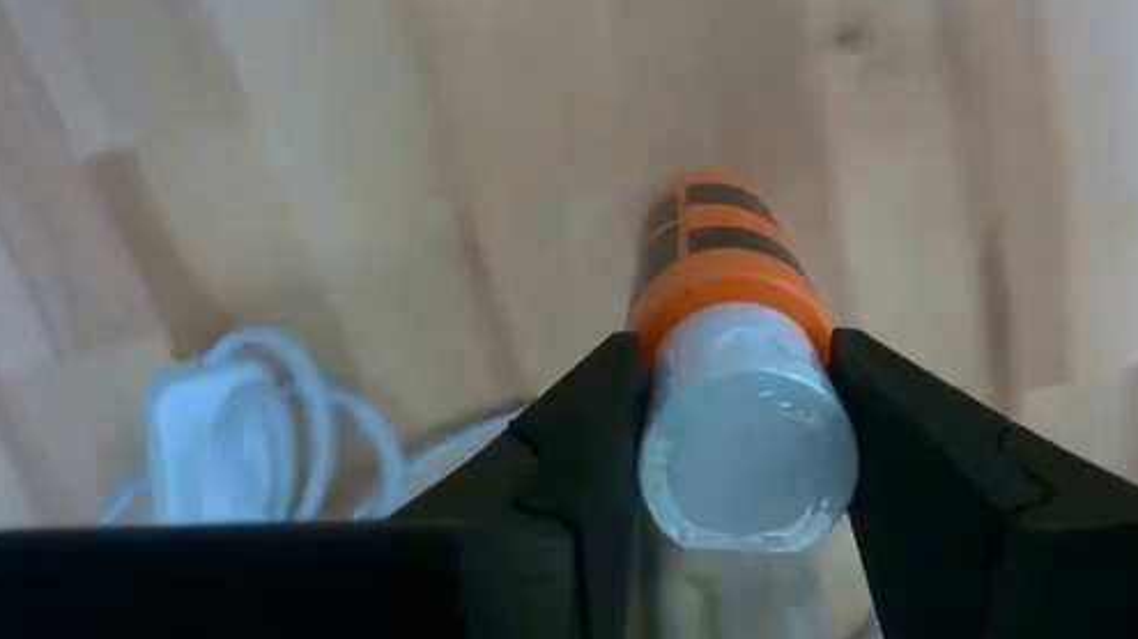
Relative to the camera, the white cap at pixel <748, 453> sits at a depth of 88 millimeters.
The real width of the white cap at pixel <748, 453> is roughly 24 millimeters.
